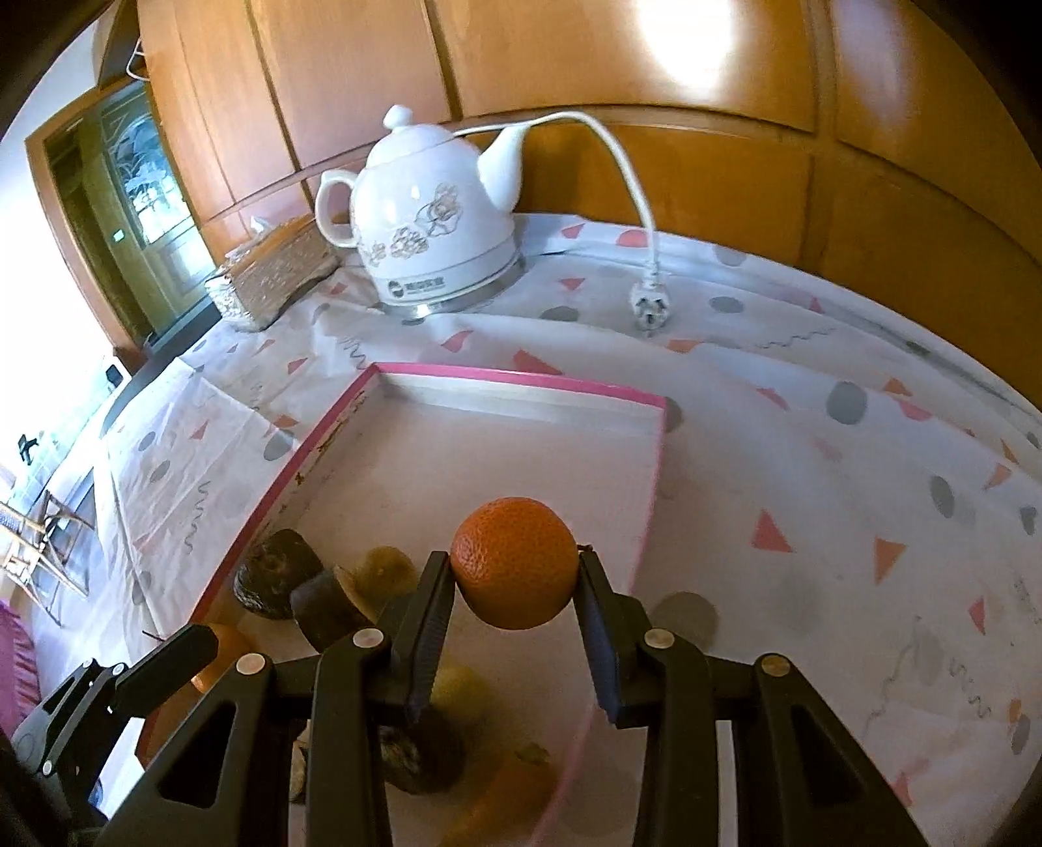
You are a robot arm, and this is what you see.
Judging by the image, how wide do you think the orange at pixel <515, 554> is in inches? 1.3 inches
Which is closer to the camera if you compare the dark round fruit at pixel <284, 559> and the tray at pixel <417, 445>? the dark round fruit
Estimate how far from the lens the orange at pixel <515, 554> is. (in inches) 4.0 inches
